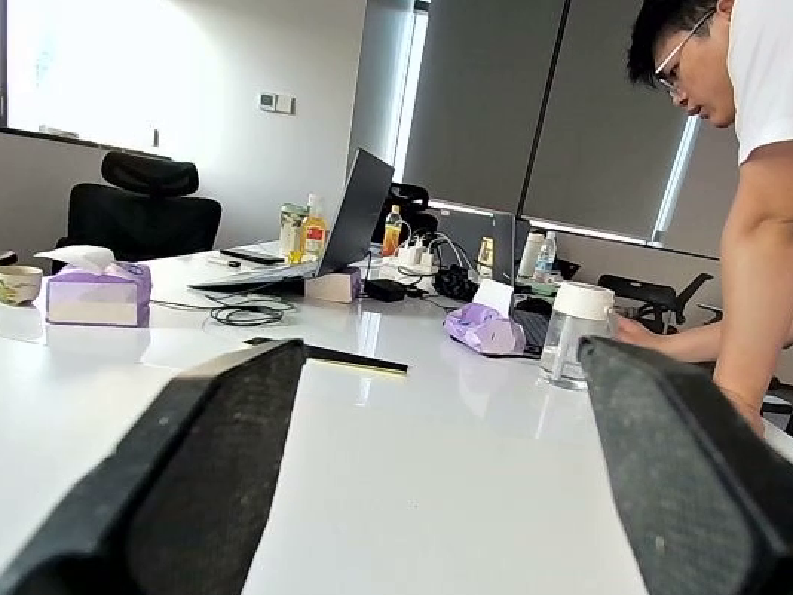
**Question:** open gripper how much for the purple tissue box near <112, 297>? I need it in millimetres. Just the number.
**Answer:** 62

